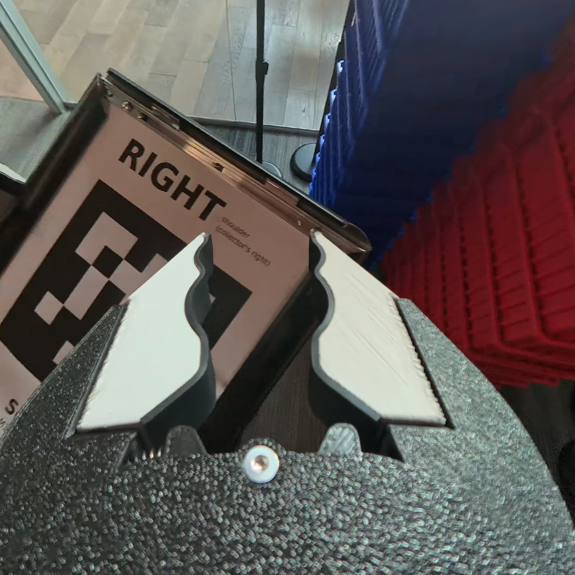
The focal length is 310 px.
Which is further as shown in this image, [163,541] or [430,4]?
[430,4]

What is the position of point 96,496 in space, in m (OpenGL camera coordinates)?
(-0.030, -0.032, -0.048)

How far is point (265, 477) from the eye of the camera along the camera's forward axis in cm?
5.4

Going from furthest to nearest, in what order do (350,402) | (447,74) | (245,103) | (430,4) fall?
(245,103), (447,74), (430,4), (350,402)

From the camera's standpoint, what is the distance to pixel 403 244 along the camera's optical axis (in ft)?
3.814

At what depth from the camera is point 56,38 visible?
1.700 meters

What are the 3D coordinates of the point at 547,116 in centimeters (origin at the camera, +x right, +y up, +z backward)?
(47.3, 31.8, -58.4)

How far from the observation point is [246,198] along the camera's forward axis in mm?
211

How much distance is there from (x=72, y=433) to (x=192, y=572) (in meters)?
0.035

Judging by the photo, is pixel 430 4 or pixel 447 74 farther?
pixel 447 74

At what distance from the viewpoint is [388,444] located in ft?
0.214

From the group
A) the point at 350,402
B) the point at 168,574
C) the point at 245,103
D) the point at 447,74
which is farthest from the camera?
the point at 245,103

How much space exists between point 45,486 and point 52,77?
2113 mm

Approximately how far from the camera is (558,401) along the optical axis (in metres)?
1.277

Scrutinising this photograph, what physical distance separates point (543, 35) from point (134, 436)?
713mm

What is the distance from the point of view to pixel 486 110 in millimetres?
591

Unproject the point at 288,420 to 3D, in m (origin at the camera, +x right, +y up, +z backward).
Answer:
(-0.004, -0.474, -1.152)

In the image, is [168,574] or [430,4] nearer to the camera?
[168,574]

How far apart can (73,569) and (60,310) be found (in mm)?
227

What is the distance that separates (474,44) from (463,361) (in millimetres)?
616

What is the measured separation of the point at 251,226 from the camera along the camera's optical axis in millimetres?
211

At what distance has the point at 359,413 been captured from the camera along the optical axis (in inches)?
2.68

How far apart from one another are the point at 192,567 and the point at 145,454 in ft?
0.088
